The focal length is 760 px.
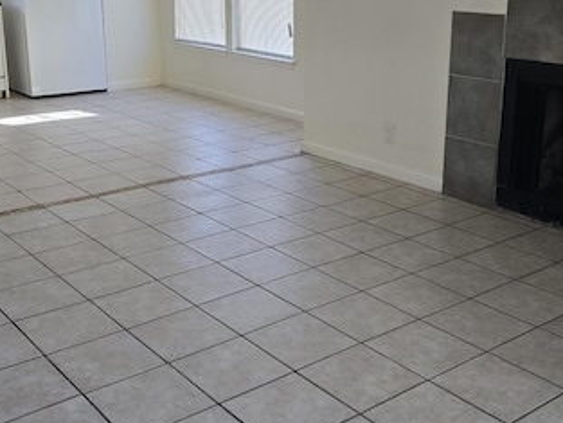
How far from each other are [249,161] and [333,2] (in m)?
1.18

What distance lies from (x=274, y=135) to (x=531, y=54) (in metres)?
2.41

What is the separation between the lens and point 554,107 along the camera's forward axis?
12.7 ft

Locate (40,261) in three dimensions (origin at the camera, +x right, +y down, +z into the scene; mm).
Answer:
(-1095, 225, 3480)

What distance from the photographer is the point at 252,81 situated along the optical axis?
22.1 feet

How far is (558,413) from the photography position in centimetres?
236

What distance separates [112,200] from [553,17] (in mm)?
2539

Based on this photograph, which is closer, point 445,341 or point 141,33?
point 445,341

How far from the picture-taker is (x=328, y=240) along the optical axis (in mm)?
3730

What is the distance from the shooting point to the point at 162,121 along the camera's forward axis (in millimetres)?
6314

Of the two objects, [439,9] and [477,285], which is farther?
[439,9]

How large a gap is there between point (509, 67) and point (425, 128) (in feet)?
2.23

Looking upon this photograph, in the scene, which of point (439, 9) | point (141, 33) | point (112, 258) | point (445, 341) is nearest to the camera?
point (445, 341)

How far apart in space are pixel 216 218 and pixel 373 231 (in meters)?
0.82

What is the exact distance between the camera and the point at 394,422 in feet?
7.60

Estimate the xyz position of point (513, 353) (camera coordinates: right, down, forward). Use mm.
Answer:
(807, 490, 2700)

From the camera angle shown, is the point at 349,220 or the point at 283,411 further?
the point at 349,220

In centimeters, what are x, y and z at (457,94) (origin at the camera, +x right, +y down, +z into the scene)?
(98, -66, 423)

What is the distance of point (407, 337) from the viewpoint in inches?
110

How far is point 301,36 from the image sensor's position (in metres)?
6.02

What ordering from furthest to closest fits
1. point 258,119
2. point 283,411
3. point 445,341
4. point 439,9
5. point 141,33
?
point 141,33
point 258,119
point 439,9
point 445,341
point 283,411

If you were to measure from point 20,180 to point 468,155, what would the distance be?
269cm

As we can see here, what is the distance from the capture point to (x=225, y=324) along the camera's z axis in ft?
9.48
